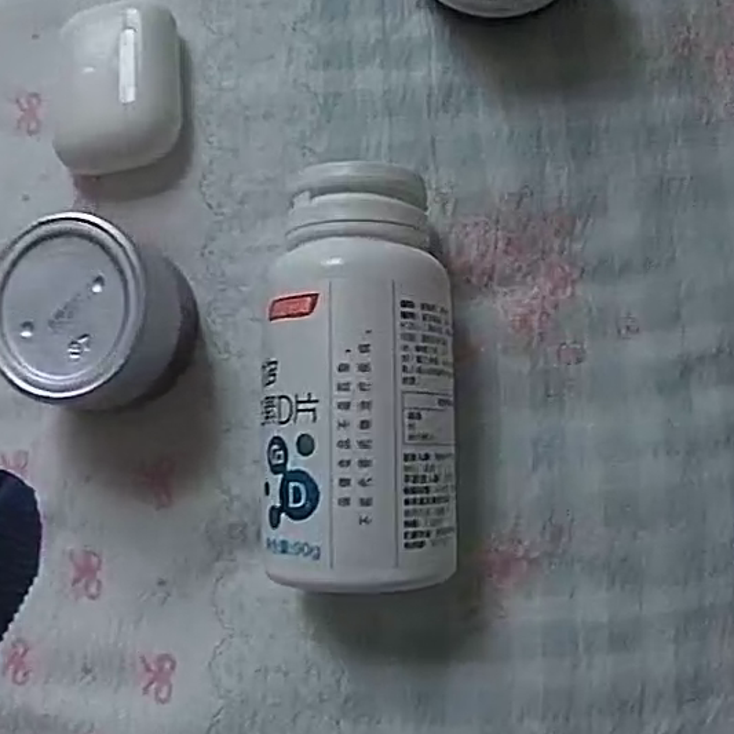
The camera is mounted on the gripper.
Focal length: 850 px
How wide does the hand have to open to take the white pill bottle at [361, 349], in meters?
Approximately 0.047 meters
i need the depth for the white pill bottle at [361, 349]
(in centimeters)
Approximately 19.7 centimeters
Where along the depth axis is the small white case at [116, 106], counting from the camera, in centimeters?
Approximately 24.9 centimeters
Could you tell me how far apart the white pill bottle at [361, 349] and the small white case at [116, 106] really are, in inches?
Approximately 4.5 inches
